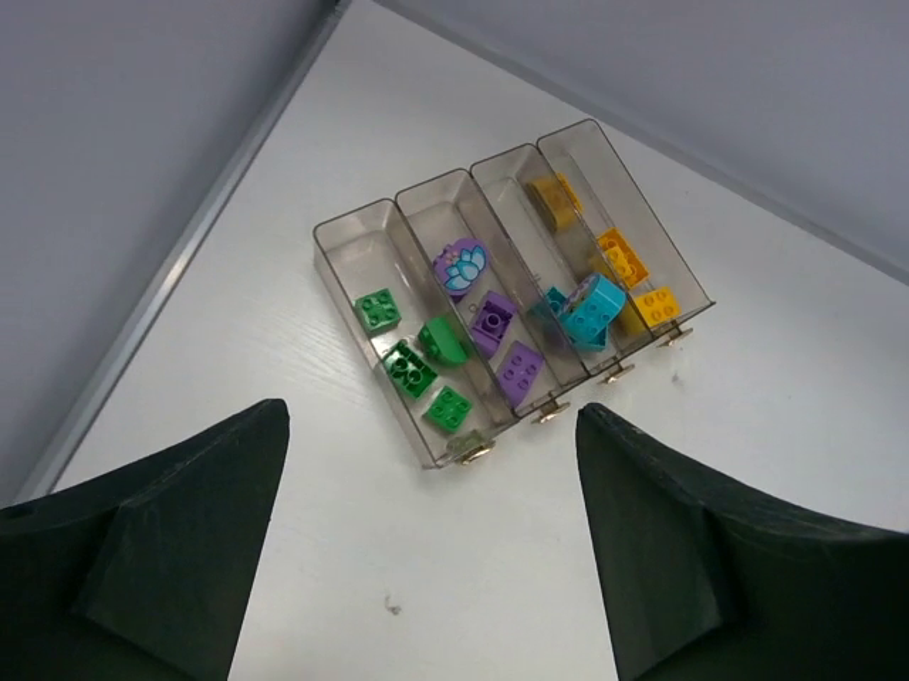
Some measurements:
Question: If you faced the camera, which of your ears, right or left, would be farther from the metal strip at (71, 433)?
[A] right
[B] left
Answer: [B]

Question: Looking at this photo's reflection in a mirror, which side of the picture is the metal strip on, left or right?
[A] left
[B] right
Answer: [B]

